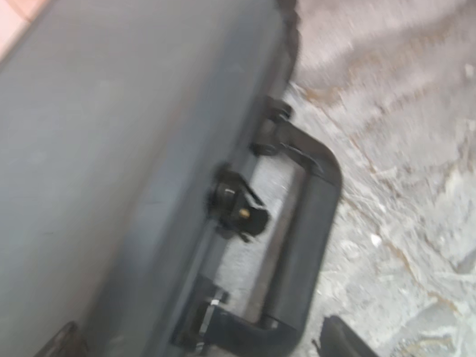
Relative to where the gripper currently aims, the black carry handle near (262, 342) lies 3.2 centimeters to the right and 6.8 centimeters down.
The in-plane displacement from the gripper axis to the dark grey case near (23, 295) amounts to 8.0 centimeters to the left and 2.3 centimeters down.
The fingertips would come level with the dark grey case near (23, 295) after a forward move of 3.2 centimeters.
